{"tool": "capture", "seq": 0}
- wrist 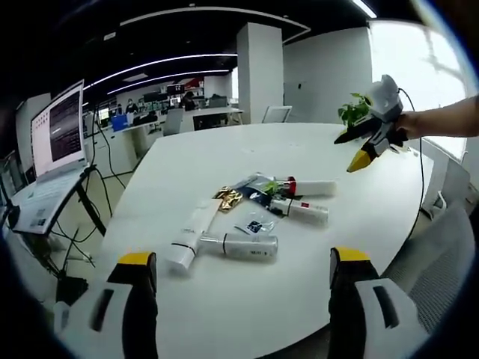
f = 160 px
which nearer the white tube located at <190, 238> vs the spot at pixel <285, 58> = The white tube located at <190, 238>
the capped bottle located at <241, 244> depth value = 22.6 centimetres
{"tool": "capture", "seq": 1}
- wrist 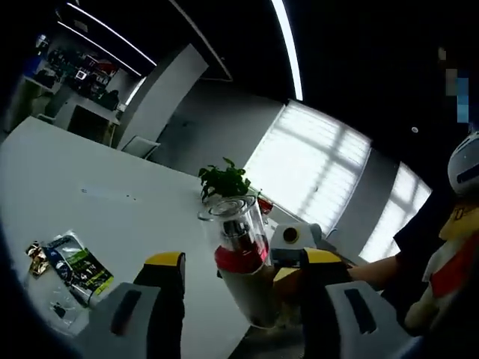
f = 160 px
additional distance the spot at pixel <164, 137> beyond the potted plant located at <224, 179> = 238.8 centimetres
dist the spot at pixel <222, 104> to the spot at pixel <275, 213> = 243.7 centimetres
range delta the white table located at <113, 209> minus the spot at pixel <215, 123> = -264.4 centimetres
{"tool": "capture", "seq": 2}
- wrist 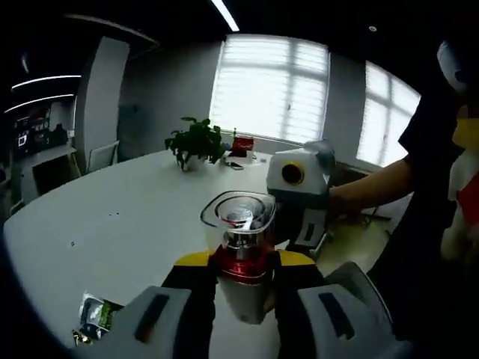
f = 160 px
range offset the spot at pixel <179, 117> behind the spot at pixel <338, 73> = 72.0 centimetres
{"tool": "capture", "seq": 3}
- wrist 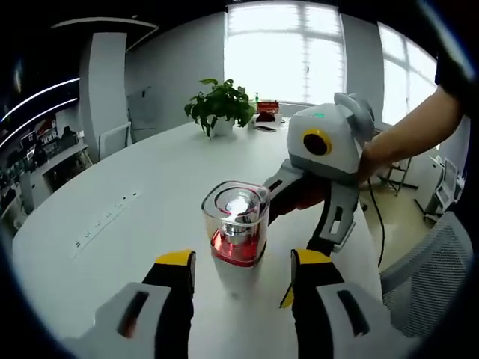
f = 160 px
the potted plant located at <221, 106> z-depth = 71.5 centimetres
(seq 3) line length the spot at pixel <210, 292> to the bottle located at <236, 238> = 15.3 centimetres
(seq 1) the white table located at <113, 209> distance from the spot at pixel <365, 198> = 281.4 centimetres
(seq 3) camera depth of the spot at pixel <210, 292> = 17.7 centimetres
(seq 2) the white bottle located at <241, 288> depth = 9.4 centimetres
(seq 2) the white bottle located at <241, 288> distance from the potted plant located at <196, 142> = 87.6 centimetres
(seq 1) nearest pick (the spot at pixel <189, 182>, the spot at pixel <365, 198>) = The spot at pixel <189, 182>
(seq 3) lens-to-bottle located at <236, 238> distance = 9.5 centimetres
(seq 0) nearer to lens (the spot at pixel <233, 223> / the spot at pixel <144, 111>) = The spot at pixel <233, 223>
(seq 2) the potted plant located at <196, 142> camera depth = 87.5 centimetres
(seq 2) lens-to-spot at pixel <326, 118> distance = 199.8 centimetres
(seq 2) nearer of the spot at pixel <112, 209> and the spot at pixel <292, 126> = The spot at pixel <112, 209>
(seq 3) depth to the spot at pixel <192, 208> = 33.9 centimetres
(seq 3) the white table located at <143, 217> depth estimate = 30.0 centimetres
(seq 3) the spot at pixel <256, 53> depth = 175.4 centimetres
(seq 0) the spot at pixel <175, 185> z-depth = 43.1 centimetres
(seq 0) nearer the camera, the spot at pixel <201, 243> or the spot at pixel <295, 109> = The spot at pixel <201, 243>
